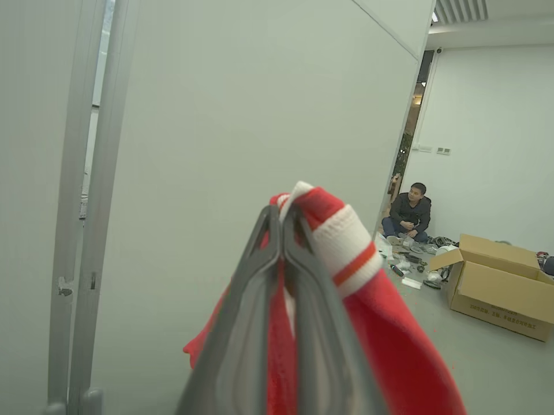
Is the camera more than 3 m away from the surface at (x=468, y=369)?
no
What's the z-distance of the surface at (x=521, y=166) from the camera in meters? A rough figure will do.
3.0
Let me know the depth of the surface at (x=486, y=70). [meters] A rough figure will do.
3.1
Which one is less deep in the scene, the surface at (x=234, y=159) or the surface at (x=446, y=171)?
surface at (x=234, y=159)
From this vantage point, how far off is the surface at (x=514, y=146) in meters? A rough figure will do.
3.0
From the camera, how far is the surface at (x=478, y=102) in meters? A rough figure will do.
3.2
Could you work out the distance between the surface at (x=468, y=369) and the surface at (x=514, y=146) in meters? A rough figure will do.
2.7
